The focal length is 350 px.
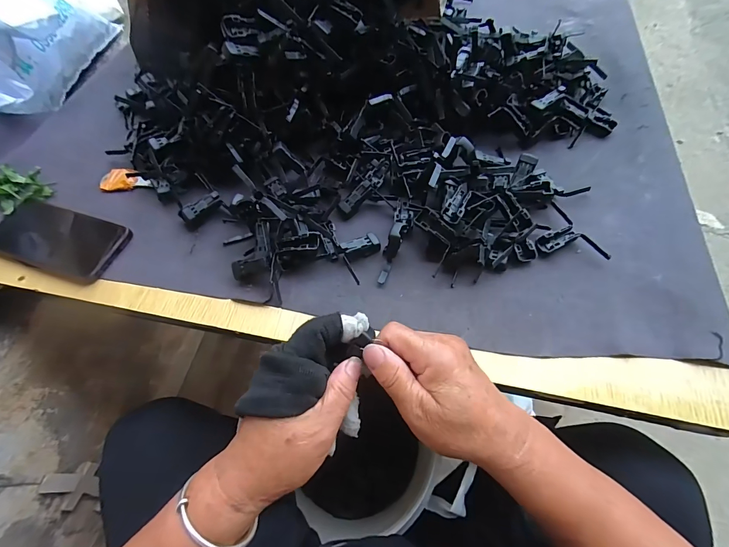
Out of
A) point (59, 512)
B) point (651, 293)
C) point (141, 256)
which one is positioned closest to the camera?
point (651, 293)

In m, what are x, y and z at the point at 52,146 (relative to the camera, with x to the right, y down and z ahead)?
(-0.465, -0.189, 0.518)

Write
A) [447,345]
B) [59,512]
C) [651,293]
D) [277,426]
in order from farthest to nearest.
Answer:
[59,512]
[651,293]
[447,345]
[277,426]

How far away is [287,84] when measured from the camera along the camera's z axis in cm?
41.2

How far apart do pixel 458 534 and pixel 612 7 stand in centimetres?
86.9

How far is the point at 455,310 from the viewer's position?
348 millimetres

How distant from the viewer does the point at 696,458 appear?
0.693 metres

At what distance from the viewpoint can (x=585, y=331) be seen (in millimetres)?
325

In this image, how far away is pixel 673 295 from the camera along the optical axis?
0.336 meters

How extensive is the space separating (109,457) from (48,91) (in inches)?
25.70

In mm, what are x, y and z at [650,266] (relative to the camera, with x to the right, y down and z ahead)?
(293, -7, 355)

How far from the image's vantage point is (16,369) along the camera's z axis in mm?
476

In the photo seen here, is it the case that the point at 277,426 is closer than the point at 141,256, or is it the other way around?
the point at 277,426

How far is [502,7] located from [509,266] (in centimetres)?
57.9

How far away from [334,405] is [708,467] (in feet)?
2.901

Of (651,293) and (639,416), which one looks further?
(651,293)

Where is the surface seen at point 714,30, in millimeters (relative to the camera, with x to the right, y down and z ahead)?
(1325, -917, 1316)

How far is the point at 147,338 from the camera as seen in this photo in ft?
2.344

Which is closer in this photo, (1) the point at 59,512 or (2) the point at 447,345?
(2) the point at 447,345

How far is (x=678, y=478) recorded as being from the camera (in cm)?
31.5

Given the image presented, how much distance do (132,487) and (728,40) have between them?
2164 millimetres

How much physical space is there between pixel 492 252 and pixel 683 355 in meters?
0.186

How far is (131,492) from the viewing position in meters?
0.397
